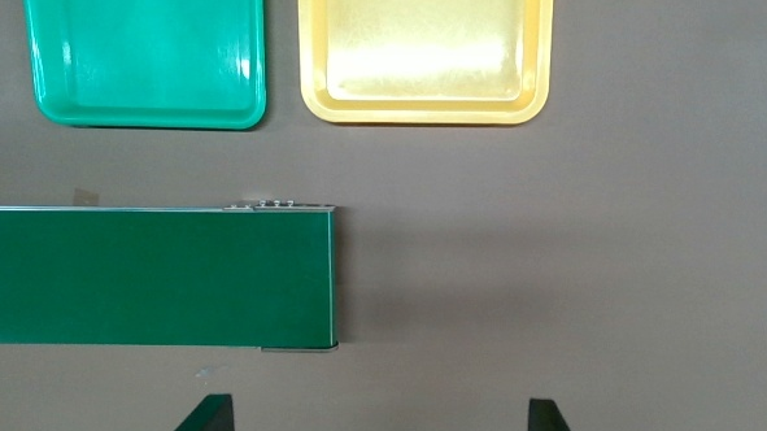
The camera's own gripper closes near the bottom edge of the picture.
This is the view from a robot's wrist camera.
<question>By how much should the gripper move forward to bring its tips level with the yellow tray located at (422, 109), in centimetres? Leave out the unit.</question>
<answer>41.0</answer>
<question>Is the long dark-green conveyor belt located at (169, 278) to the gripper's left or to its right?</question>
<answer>left</answer>
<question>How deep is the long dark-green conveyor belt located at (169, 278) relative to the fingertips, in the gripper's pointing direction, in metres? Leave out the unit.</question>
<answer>0.369</answer>
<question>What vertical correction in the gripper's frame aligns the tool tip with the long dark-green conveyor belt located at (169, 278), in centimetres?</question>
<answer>3.7 down</answer>
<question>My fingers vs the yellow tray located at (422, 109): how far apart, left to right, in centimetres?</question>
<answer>1.9 right</answer>
